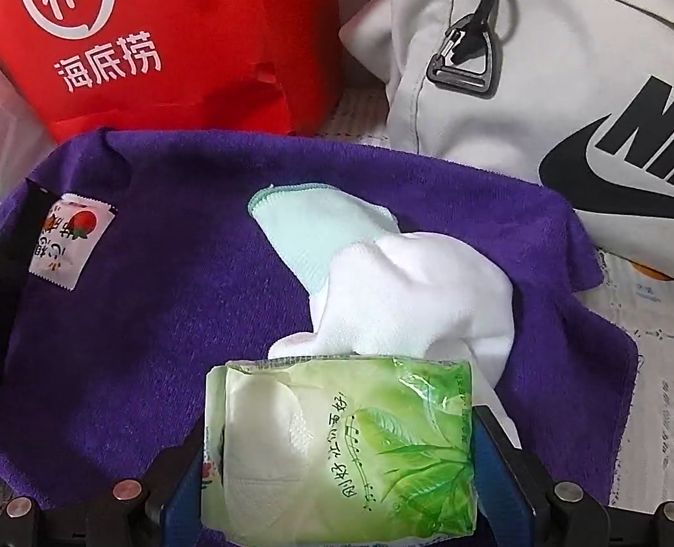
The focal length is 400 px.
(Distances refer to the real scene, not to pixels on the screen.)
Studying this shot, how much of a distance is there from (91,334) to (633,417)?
27.0 cm

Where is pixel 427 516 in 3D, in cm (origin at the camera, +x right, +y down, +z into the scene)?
(2.3, 6.3, 8.8)

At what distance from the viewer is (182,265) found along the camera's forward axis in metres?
0.200

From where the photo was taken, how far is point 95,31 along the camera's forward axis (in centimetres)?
16.5

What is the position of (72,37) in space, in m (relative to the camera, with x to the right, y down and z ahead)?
(-0.158, -0.146, 0.168)

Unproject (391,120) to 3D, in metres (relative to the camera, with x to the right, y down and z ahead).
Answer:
(0.029, -0.084, 0.206)

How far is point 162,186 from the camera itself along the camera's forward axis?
0.767 feet

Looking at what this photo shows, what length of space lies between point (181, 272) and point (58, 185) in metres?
0.146

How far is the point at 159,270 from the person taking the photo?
20.0cm

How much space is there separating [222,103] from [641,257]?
0.784 feet

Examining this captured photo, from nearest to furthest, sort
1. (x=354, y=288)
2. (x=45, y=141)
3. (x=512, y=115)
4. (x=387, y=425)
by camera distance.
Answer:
(x=387, y=425) → (x=354, y=288) → (x=512, y=115) → (x=45, y=141)

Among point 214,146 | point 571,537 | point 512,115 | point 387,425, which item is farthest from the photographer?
point 214,146

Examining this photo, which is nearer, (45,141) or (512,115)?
(512,115)

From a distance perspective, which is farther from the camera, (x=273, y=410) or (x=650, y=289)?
(x=650, y=289)

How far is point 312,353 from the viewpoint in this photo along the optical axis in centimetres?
12.3

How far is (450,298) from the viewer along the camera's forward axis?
0.381ft

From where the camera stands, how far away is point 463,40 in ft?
0.487

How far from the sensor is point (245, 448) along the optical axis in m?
0.092

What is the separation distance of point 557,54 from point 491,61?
0.095 feet

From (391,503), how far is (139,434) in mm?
121

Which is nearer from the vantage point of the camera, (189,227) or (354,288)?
(354,288)

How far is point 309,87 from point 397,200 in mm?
96

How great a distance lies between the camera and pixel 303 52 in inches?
7.99
